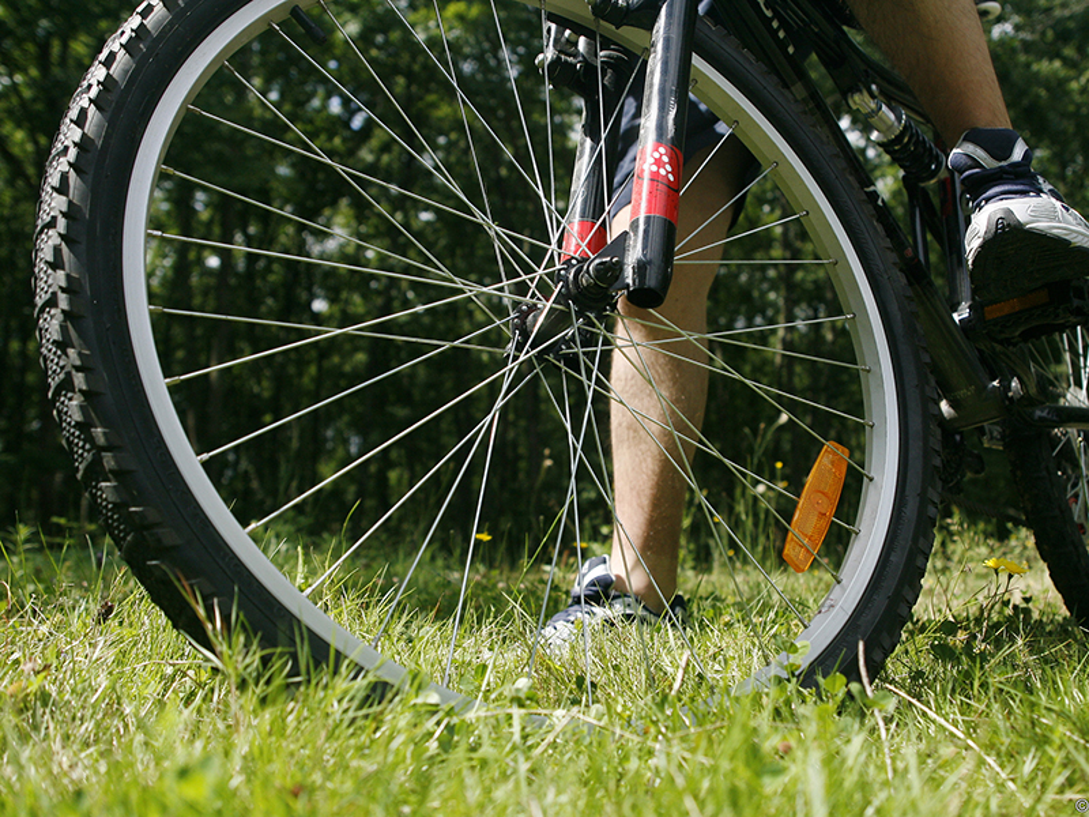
Set the gripper width for the orange reflector seen at x=816, y=507: how wide is it?
[A] 11 cm
[B] 6 cm
[C] 1 cm
[D] 3 cm
D
the depth at the orange reflector seen at x=816, y=507?
[A] 209 cm
[B] 73 cm
[C] 353 cm
[D] 123 cm
B
How far would I have to move to get from the red fork sticker seen at x=656, y=181 to the orange reflector seen at x=816, y=507 in a straight line?
[A] 13 cm
[B] 27 cm
[C] 55 cm
B
Give me the longest visible dimension of the orange reflector seen at x=816, y=507.
[A] 5 cm
[B] 10 cm
[C] 2 cm
B
